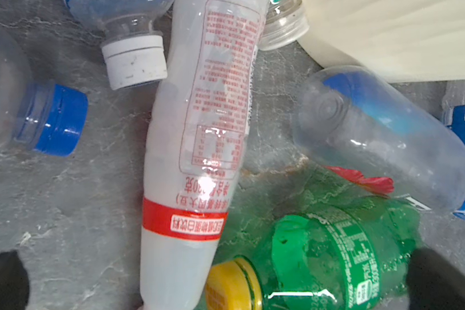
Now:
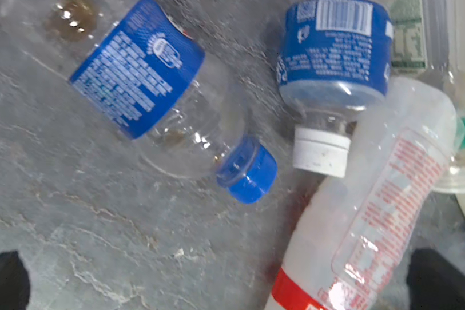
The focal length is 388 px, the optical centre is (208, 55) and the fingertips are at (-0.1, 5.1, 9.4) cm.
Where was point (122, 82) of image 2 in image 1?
out of view
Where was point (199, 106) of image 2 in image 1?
out of view
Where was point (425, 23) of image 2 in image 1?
out of view
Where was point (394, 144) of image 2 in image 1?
[203, 21]
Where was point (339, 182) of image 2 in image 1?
[168, 83]
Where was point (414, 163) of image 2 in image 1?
[228, 31]
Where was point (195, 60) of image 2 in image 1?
out of view
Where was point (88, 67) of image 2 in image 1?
out of view
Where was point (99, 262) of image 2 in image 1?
out of view
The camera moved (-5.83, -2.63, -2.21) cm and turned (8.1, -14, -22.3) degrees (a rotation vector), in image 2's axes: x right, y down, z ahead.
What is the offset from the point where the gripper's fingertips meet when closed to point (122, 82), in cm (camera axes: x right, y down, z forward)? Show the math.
In image 1: out of view, so can't triangulate
Depth by eye ≈ 17.2 cm
Right of the camera = (x - centre x) × depth / focal length = (122 - 208) × 17.2 / 388 = -3.8 cm
Down from the camera = (y - centre y) × depth / focal length = (82 - 55) × 17.2 / 388 = 1.2 cm
From the fingertips = (right, down, depth) - fingertips = (-3.8, 1.2, 17.2) - (-0.1, 5.1, 9.4) = (-3.7, -3.9, 7.8) cm
Is that point where the fingertips would close? no
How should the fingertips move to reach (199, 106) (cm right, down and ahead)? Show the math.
In image 1: out of view, so can't triangulate
Depth by eye ≈ 18.5 cm
Right of the camera = (x - centre x) × depth / focal length = (199 - 208) × 18.5 / 388 = -0.4 cm
Down from the camera = (y - centre y) × depth / focal length = (106 - 55) × 18.5 / 388 = 2.4 cm
From the fingertips = (right, down, depth) - fingertips = (-0.4, 2.4, 18.5) - (-0.1, 5.1, 9.4) = (-0.3, -2.7, 9.1) cm
Is that point where the fingertips would close? no
